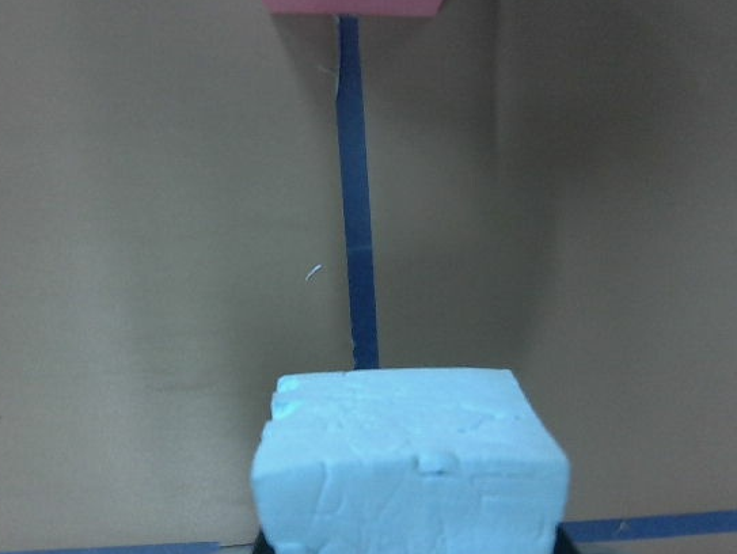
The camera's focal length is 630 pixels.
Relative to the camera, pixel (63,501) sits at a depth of 24.9 centimeters.
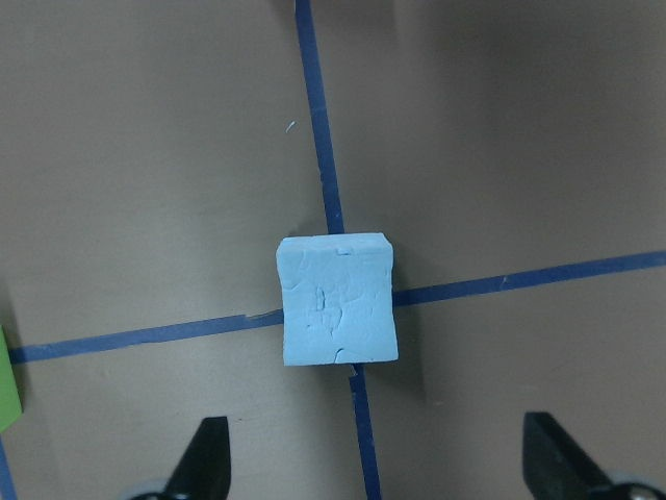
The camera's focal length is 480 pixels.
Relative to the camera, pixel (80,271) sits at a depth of 29.5 centimeters.
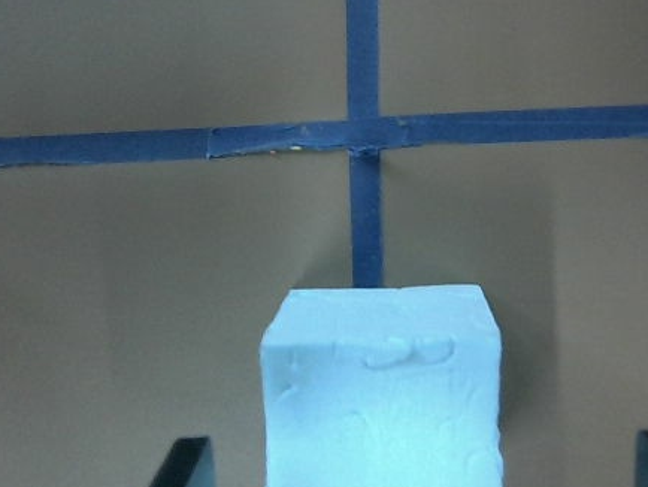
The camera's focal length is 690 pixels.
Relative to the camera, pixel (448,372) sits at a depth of 16.5 centimeters.
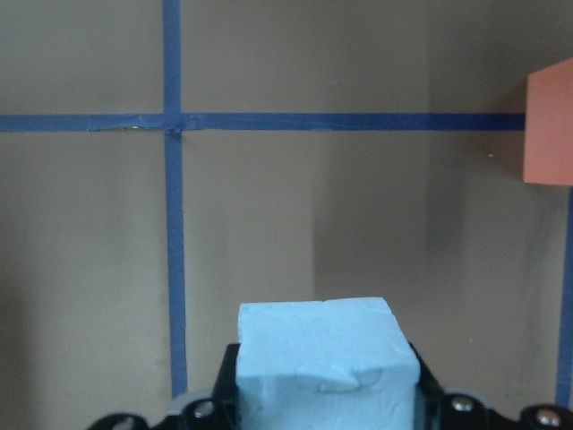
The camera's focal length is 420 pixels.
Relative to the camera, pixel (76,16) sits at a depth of 23.9 centimeters.
